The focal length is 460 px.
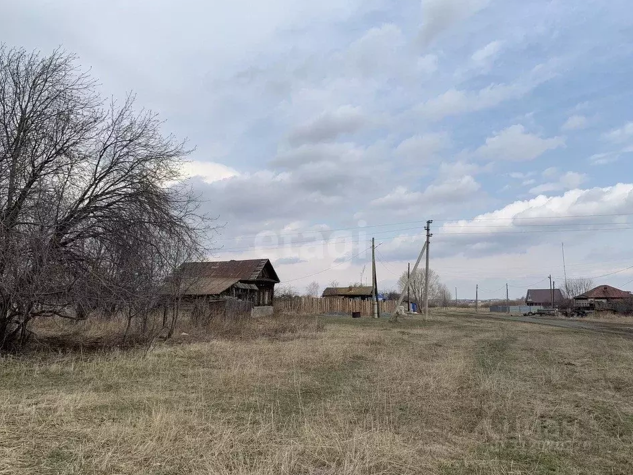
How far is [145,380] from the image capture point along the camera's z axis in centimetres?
965

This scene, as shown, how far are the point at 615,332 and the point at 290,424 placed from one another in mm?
28197

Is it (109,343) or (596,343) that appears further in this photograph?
(596,343)

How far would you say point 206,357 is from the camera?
13166 millimetres

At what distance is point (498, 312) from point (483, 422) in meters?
80.2

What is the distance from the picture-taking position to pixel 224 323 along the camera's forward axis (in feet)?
72.0

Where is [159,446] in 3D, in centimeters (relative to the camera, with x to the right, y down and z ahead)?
(-177, 235, 509)

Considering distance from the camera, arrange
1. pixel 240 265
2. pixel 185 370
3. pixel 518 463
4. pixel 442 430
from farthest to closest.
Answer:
1. pixel 240 265
2. pixel 185 370
3. pixel 442 430
4. pixel 518 463

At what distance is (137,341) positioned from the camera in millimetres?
15656

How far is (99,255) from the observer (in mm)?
12277

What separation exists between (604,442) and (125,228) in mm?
11838

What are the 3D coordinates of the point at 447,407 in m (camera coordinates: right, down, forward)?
(2.13, 2.79, 7.45)

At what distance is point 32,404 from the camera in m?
7.02

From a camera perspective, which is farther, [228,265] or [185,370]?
[228,265]

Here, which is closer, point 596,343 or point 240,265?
point 596,343

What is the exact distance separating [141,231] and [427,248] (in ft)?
97.1

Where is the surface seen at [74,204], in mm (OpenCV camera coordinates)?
(-6638, -900, 12405)

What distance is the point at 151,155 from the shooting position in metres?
13.8

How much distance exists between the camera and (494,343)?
18587 millimetres

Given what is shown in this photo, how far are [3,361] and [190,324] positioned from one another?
11.0 meters

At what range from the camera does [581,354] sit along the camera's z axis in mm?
15121

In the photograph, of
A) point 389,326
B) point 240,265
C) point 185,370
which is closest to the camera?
point 185,370

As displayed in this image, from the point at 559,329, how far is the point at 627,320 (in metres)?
21.0
